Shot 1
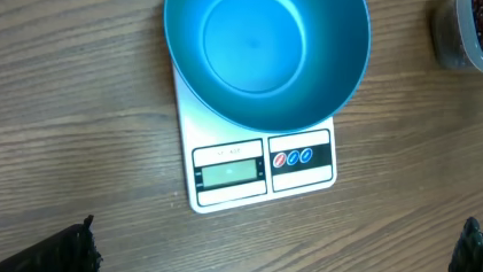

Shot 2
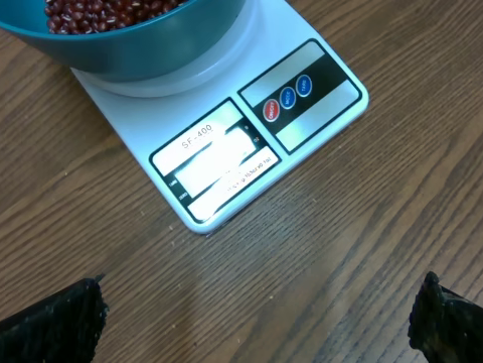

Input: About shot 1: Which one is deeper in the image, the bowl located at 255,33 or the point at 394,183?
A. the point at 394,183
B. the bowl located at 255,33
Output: A.
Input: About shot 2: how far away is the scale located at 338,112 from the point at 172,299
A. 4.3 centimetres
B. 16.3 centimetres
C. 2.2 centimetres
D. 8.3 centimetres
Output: B.
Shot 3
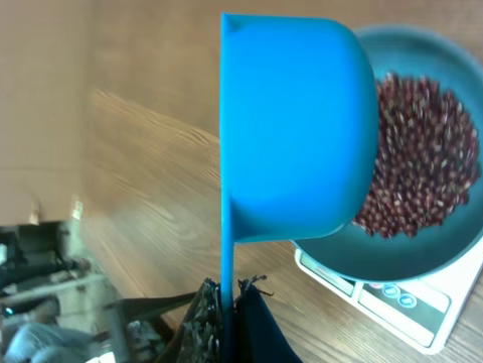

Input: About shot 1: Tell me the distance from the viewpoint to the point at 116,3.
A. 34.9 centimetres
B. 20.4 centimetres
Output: A.
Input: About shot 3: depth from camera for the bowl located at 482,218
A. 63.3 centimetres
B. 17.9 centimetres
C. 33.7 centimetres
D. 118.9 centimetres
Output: B.
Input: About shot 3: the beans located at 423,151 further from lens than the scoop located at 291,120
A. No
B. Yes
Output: B.
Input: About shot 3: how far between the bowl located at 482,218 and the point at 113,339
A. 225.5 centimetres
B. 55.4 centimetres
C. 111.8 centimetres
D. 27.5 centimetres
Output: D.
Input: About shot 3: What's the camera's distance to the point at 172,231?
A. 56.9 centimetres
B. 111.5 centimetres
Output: A.
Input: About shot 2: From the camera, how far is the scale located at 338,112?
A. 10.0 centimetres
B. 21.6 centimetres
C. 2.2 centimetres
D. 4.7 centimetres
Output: B.
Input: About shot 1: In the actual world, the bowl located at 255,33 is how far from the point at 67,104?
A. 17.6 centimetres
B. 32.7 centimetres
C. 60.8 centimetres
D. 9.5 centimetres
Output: A.
